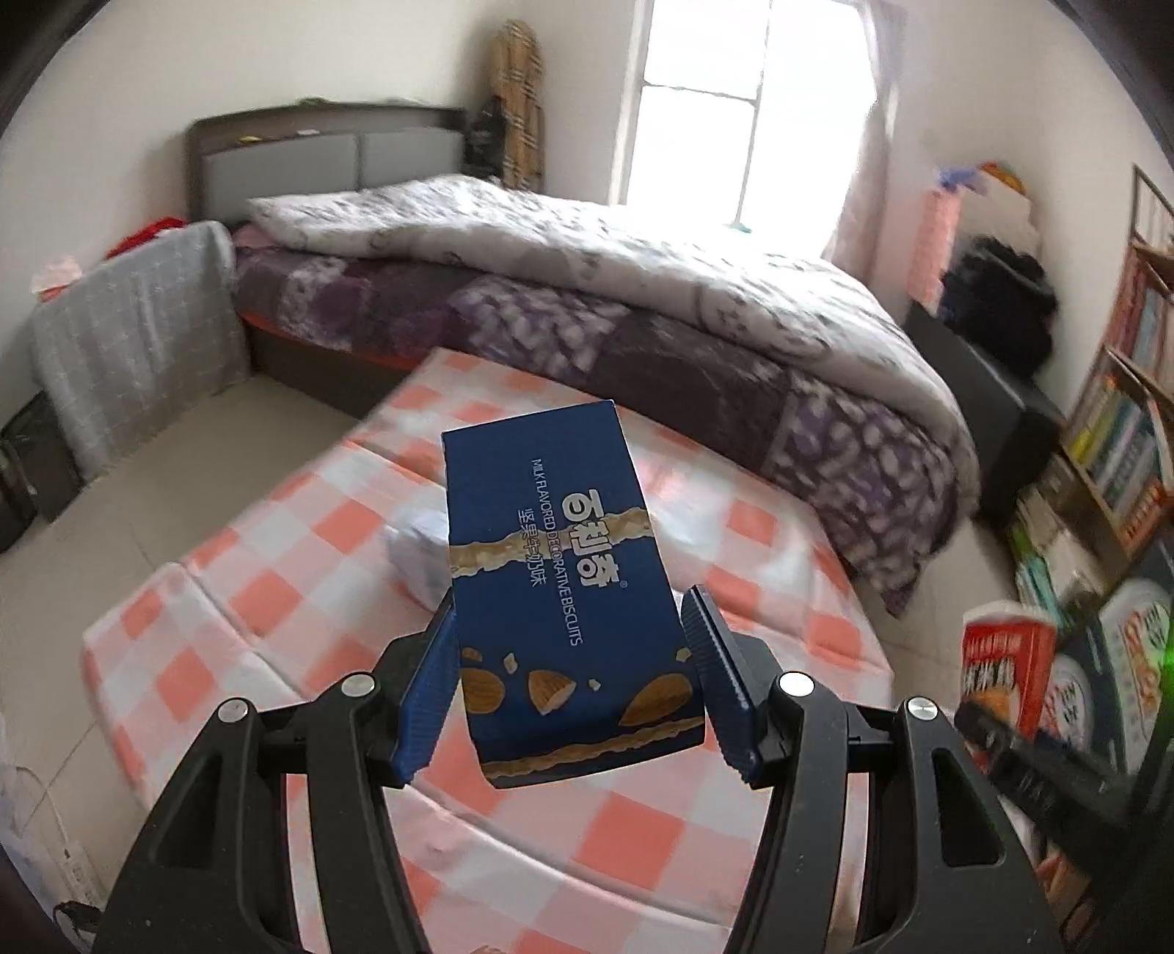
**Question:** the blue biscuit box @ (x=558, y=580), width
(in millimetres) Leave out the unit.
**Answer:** 51

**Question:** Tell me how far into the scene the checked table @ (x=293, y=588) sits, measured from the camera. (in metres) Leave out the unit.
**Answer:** 0.323

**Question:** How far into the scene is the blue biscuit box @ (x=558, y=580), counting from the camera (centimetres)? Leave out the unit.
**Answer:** 10.4

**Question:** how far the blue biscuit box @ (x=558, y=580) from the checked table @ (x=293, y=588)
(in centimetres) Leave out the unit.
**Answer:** 33.0

